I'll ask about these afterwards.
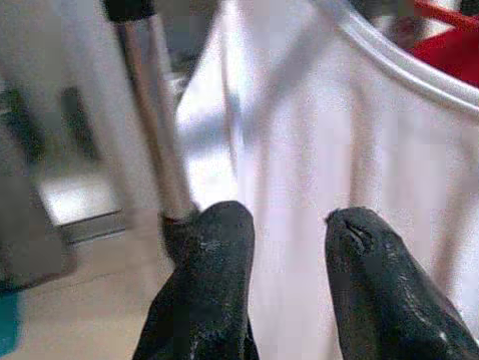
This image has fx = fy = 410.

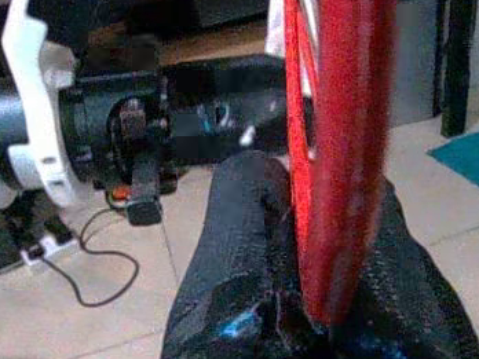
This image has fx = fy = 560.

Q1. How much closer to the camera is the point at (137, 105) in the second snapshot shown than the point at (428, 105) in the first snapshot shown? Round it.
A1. 2 inches.

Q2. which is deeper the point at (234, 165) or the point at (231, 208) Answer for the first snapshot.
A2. The point at (234, 165).

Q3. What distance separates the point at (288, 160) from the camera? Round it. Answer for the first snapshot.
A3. 13 inches.

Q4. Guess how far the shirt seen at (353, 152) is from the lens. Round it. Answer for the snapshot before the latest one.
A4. 12 inches.

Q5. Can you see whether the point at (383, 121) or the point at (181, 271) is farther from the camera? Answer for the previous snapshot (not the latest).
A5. The point at (383, 121).

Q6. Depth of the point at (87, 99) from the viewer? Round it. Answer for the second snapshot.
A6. 8 inches.

